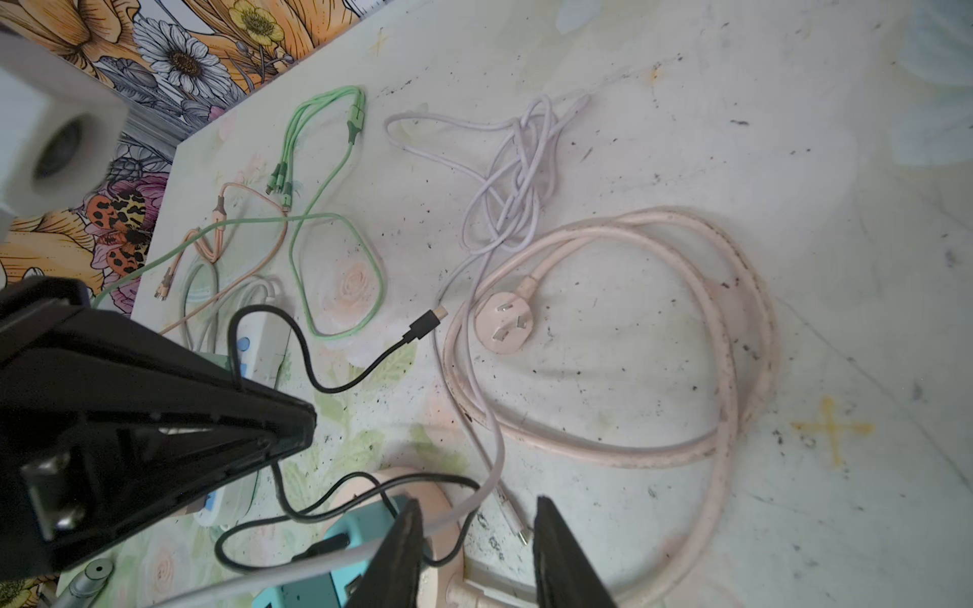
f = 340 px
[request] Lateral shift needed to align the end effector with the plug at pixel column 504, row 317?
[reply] right by 19 millimetres
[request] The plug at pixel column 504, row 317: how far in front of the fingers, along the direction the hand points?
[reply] around 127 millimetres
